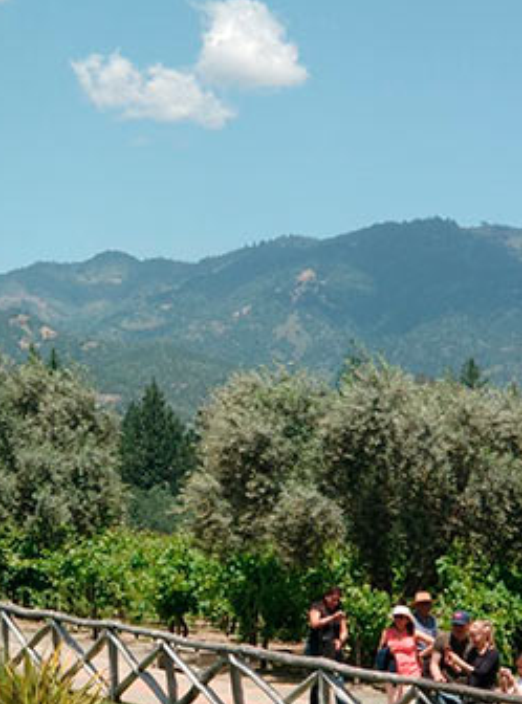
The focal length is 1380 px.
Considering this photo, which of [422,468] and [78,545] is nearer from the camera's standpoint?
[422,468]

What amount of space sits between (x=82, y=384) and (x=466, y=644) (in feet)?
69.4

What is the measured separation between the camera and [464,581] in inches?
911

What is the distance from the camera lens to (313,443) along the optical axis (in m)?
25.4

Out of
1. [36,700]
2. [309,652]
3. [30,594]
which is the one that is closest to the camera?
[36,700]

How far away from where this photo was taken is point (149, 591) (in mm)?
29068

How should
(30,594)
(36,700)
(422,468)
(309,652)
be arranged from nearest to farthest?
(36,700) → (309,652) → (422,468) → (30,594)

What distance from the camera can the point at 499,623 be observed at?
22.0 m

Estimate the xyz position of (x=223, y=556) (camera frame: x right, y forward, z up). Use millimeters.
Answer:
(-732, 26644, -3954)

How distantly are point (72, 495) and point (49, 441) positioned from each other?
166cm

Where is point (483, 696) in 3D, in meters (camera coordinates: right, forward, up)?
(2.07, 13.05, -3.23)

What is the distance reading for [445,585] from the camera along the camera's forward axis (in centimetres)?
2430

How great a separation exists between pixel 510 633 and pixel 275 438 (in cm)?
568

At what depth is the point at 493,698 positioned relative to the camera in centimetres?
1288

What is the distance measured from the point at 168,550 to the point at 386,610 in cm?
755

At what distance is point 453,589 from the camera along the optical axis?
2286 centimetres

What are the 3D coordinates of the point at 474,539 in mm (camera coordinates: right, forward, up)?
(3643, 23850, -3212)

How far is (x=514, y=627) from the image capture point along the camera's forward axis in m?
21.9

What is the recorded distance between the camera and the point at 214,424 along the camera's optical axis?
2594 cm

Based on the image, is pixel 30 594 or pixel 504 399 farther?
pixel 30 594

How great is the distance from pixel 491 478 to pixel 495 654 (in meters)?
9.13

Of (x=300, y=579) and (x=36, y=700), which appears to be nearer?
(x=36, y=700)

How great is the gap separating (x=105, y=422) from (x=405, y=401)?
12894 mm
